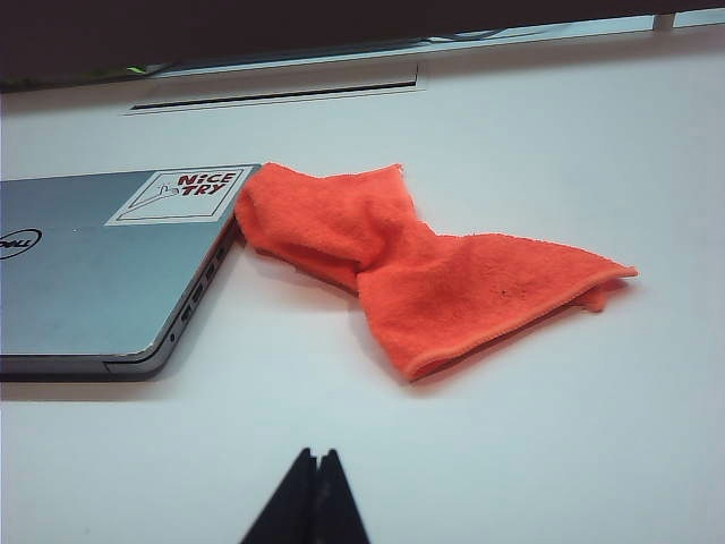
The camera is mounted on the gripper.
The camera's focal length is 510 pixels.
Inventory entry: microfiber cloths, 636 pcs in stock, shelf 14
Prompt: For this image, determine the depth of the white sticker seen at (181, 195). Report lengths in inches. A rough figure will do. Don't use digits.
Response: Sixteen inches.

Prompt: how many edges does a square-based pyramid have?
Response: 8 edges

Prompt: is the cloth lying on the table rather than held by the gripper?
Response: Yes, it's on the table.

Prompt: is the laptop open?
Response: No, it's closed.

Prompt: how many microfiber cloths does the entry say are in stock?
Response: The entry lists 636 pcs in stock.

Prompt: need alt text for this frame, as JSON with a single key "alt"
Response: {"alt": "A crumpled orange-red cloth on a white table beside a closed Dell laptop, with dark gripper tips at the bottom edge"}

